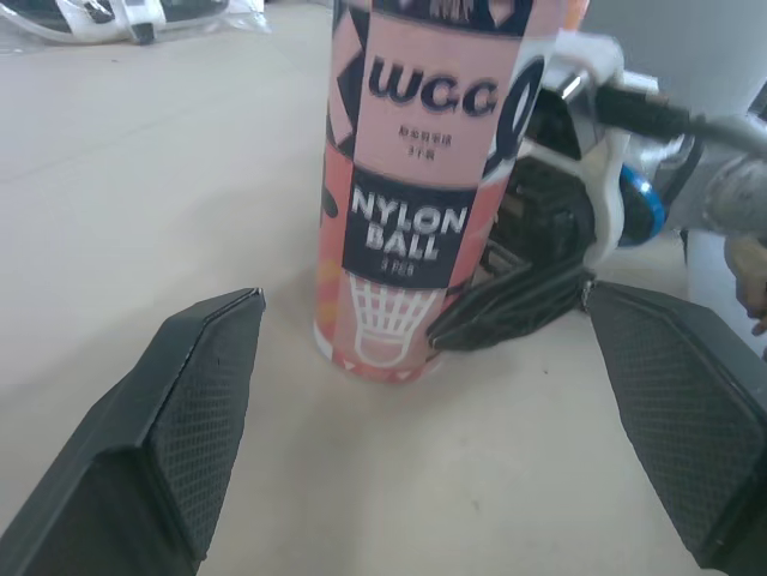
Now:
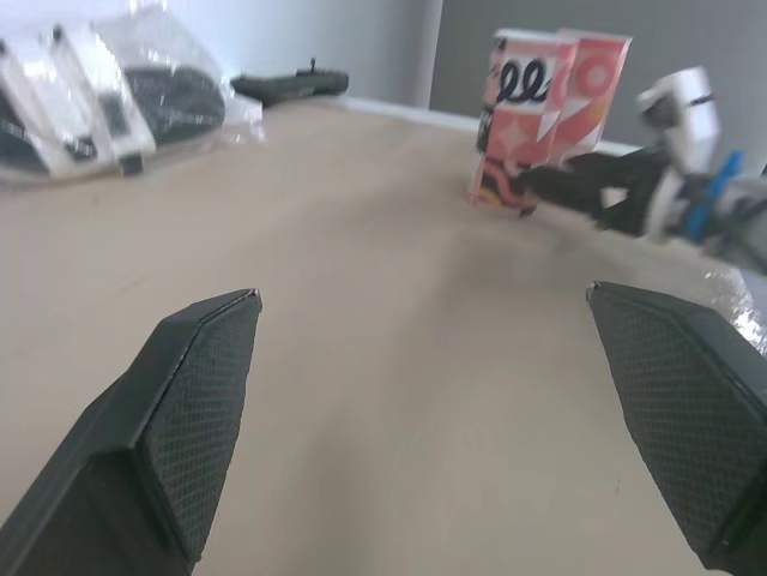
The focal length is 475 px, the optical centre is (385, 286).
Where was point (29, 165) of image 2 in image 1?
[52, 21]
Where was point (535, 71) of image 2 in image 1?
out of view
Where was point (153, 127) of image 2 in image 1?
[164, 1]
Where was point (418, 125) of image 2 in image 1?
hidden
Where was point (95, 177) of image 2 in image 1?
[111, 41]
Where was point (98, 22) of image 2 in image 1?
out of view
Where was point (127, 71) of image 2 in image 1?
out of view
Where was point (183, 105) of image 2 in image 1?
out of view
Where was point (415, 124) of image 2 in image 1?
hidden
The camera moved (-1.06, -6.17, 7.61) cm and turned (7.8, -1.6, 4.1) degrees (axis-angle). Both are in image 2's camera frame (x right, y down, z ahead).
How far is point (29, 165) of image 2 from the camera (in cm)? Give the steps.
Match in image 1: (52, 21)
Lens distortion: small
Corrected for the turn = (52, 21) rotated by (-7.8, 1.6, -4.1) degrees = (76, 126)
Shift in x = 76 - 29 = 47 px
Pixels from centre = 76 - 385 = -309 px
Depth = (focal length * move right - pixels from centre * move ahead) / shift = (475 * (-1.06) - (-309) * 7.61) / 47 = (-503.5 - (-2351.49)) / 47 = 1847.99 / 47 = 39.3 cm
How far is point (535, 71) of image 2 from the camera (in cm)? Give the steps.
Match in image 1: out of view, so can't triangulate
Estimated depth: about 39.4 cm
